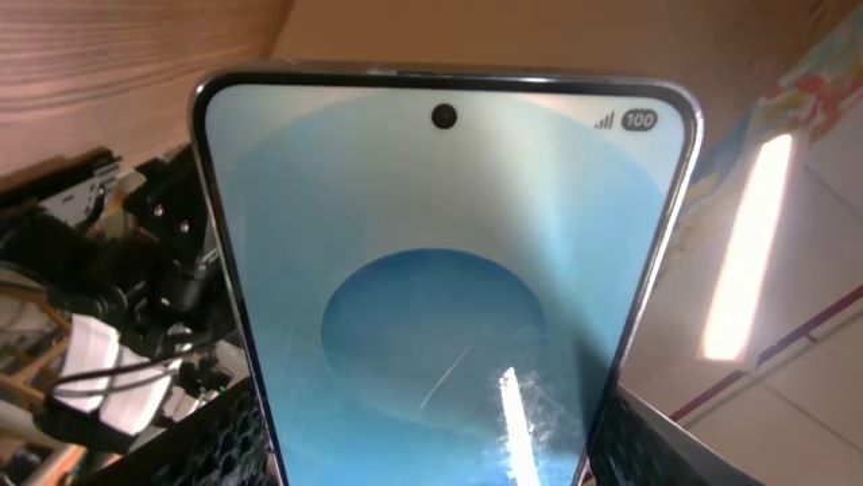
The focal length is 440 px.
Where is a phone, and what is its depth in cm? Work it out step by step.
Pixel: (445, 204)
Endpoints: (227, 275), (653, 275)
Span in pixels = 653 − 227 = 426 px
Physical span ≈ 7.1 cm
Distance from the camera = focal length × physical span / span in pixels = 440 × 7.1 / 426 = 7.3 cm
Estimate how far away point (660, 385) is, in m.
2.63
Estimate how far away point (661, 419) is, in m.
0.07
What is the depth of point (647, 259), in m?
0.07
